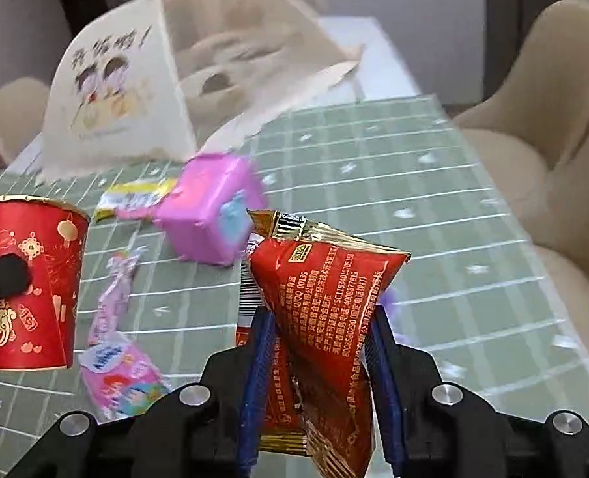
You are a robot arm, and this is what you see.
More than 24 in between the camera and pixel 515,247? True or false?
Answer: False.
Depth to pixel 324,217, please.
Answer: ~43.1 cm.
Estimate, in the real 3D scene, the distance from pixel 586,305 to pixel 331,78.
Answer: ~66.3 cm.
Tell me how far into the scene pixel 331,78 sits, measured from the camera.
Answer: ~68.1 cm.
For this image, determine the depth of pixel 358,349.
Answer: ~10.7 cm.
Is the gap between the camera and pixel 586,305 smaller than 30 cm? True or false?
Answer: False.
